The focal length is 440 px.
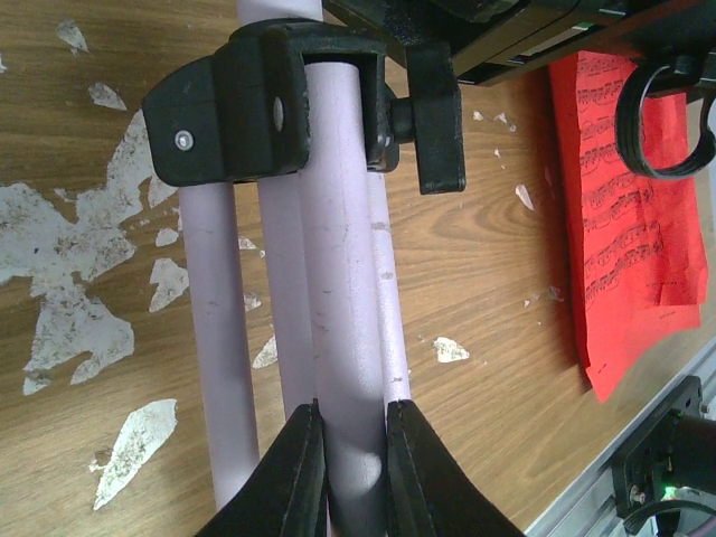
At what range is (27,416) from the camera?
125 millimetres

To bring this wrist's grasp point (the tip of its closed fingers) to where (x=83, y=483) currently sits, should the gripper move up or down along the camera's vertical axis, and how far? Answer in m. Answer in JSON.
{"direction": "down", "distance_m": 0.030}

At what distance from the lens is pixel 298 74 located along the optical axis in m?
0.073

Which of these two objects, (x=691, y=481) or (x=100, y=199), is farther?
(x=691, y=481)

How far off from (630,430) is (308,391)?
0.393 metres

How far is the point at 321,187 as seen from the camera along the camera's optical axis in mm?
75

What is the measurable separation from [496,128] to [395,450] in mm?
241

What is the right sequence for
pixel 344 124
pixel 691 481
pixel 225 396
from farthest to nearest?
1. pixel 691 481
2. pixel 225 396
3. pixel 344 124

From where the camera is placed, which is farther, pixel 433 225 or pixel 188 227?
pixel 433 225

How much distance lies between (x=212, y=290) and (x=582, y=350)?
28.4 centimetres

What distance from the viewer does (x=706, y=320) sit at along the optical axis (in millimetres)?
512

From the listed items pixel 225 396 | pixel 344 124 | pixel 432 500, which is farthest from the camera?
pixel 225 396

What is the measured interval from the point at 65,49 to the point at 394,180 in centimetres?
13.6

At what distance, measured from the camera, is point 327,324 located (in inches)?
3.03

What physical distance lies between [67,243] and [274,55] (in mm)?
97

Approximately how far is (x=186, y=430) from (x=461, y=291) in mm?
154

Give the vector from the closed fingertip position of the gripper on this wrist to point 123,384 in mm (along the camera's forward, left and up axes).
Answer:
(45, 76, -2)

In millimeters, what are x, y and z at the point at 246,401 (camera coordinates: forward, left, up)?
(103, 26, -30)

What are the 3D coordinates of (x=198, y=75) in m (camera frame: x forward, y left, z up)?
(0.083, 0.030, 0.038)

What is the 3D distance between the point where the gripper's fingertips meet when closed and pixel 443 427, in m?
0.151

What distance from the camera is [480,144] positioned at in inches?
10.03

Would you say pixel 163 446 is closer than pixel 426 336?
Yes

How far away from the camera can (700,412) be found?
45.8cm

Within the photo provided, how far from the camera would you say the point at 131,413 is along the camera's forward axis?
0.141 metres

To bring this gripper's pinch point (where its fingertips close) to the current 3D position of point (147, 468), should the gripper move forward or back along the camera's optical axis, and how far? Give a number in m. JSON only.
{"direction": "forward", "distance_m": 0.049}

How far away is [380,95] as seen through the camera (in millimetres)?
82

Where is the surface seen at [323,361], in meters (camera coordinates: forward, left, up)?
(0.078, 0.006, -0.016)
